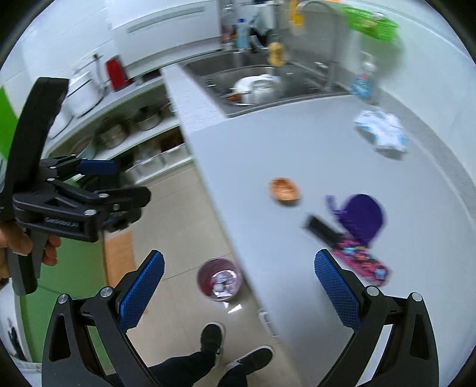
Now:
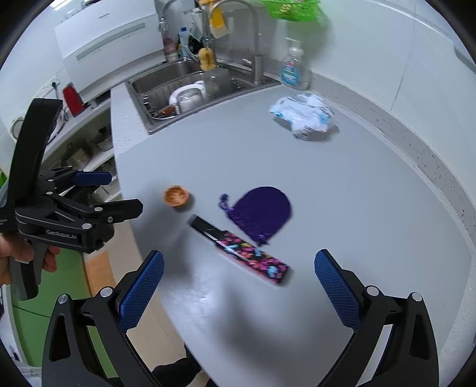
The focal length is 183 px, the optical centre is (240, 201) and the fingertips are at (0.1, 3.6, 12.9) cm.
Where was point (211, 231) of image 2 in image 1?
[330, 232]
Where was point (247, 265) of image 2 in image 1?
[360, 266]
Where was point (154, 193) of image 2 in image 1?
[244, 182]
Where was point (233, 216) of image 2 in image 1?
[344, 219]
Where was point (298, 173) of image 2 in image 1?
[385, 186]
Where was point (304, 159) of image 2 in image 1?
[387, 174]
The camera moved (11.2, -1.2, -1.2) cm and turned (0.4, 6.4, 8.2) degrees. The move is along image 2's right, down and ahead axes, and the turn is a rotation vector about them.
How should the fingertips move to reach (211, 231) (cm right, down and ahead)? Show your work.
Same point in image 1: (330, 232)
Lens distortion: too large to triangulate
Estimated depth ≈ 20.1 cm
Right of the camera = (x − centre x) × depth ÷ focal length = (211 − 240) × 20.1 ÷ 183 = -3.2 cm
Down from the camera = (y − centre y) × depth ÷ focal length = (231 − 201) × 20.1 ÷ 183 = 3.3 cm
From the fingertips = (right, down, depth) − fingertips = (-3.2, 3.3, 20.1) − (0.1, 3.6, 12.9) = (-3.3, -0.3, 7.2) cm
Between the fingers? no
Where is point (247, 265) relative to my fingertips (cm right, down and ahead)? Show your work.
Same point in image 1: (360, 266)
Lens distortion: too large to triangulate
Estimated depth ≈ 17.8 cm
Right of the camera ≈ 0.7 cm
Down from the camera ≈ 6.4 cm
From the fingertips = (right, down, depth) − fingertips = (0.7, 6.4, 17.8) − (0.1, 3.6, 12.9) = (0.6, 2.8, 4.9) cm
Between the fingers? no
